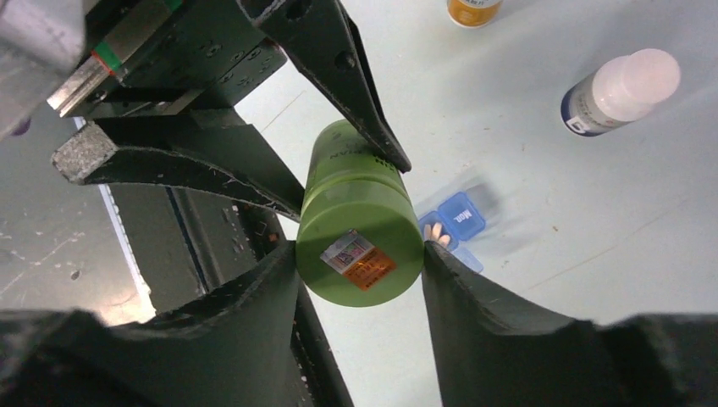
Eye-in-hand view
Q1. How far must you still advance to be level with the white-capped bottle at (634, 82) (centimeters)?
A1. 14.4 centimeters

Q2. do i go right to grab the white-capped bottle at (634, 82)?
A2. yes

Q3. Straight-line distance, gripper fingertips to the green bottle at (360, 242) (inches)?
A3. 0.6 inches

